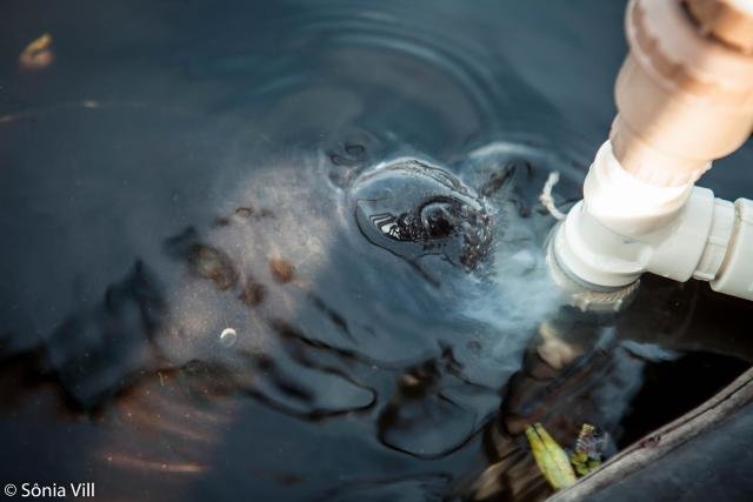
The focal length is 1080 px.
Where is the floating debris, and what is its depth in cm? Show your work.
Pixel: (550, 457)
Opposite edges: (532, 427), (567, 486)
Span in the image = √((567 − 532)² + (486 − 427)²) = 69 px
Real span ≈ 4.0 cm
Distance = focal length × real span ÷ span in the image = 1080 × 4.0 ÷ 69 = 62.6 cm
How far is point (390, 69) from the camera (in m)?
0.776
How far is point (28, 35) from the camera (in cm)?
77.3
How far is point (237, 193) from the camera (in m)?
0.727
